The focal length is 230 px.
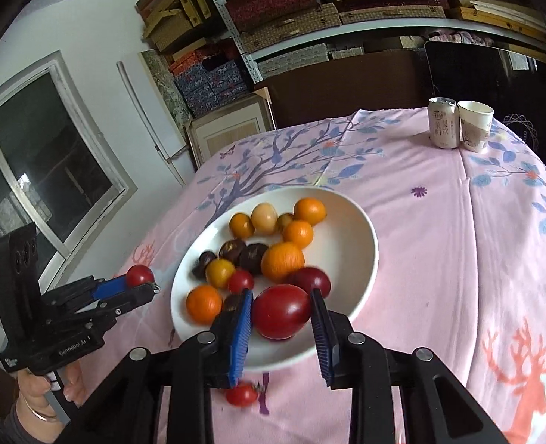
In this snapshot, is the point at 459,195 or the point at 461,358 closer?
the point at 461,358

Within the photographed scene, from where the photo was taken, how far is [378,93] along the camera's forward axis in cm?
91.7

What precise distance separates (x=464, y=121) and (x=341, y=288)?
14.59 inches

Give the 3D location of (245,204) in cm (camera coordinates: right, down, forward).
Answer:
(-4.3, -2.8, 35.5)

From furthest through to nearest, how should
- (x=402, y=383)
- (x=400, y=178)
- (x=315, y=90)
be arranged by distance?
1. (x=315, y=90)
2. (x=400, y=178)
3. (x=402, y=383)

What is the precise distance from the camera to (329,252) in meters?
0.259

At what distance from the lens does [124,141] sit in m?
1.136

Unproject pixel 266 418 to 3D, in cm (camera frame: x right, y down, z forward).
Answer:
(-0.8, 17.2, 14.8)

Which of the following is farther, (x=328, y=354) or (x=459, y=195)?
(x=459, y=195)

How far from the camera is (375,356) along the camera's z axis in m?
0.061

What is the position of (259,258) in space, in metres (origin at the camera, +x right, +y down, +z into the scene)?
(-0.016, 0.042, 0.266)

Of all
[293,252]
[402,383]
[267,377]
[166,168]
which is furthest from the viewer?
[166,168]

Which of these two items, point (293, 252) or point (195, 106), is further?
point (195, 106)

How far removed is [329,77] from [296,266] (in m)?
1.114

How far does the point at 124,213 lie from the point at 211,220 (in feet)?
3.450

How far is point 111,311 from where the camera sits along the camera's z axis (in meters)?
0.140

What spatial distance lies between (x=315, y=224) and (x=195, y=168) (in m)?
1.538

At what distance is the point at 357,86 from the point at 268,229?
1.027 meters

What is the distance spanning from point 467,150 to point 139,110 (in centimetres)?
161.7

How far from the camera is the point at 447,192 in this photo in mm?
252

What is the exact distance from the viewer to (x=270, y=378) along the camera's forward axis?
178 millimetres

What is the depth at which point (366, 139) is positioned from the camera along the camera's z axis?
440mm

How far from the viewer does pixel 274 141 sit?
611 millimetres
